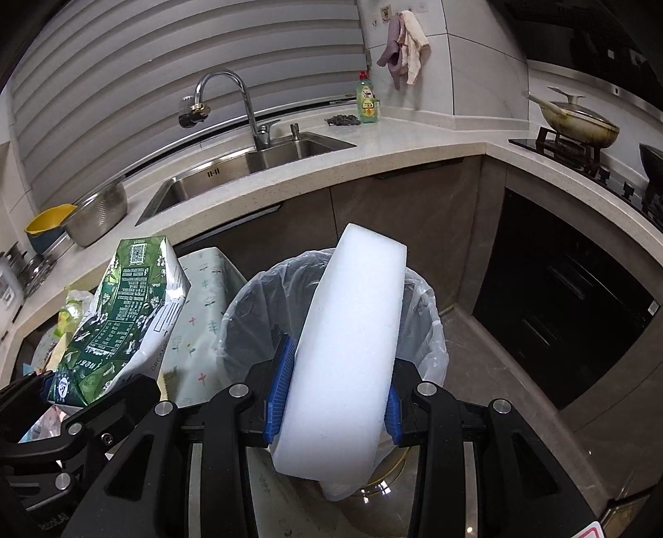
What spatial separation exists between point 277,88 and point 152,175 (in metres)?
0.599

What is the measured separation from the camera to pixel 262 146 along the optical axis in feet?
2.601

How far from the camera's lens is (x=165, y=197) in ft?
2.132

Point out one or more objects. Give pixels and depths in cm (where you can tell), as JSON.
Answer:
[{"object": "steel bowl", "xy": [100, 215]}, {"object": "sink", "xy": [244, 169], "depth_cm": 83.3}, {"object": "white foam block", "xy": [348, 343], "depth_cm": 8.7}, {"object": "carton", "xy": [120, 314]}, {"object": "pan", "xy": [579, 124]}, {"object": "clear bag", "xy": [430, 326]}]

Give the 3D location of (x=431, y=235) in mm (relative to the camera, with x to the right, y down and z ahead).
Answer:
(297, -130, 731)

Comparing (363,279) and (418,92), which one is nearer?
(363,279)

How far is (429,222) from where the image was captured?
2.275ft

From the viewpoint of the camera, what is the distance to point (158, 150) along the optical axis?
74.2cm

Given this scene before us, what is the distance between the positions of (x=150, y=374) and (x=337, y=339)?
0.085m

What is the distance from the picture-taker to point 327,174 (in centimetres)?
47.8

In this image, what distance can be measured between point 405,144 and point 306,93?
60.6 centimetres

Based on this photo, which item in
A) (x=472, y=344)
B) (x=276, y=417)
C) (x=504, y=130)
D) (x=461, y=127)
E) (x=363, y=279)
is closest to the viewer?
(x=276, y=417)

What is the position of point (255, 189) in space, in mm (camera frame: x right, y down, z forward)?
(-144, -165, 443)

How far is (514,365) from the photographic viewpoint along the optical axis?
0.799 metres

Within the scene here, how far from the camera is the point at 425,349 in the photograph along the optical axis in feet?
0.810

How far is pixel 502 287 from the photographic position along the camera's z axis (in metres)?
0.772

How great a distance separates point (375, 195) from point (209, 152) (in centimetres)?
67.7

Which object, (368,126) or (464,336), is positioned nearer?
(368,126)
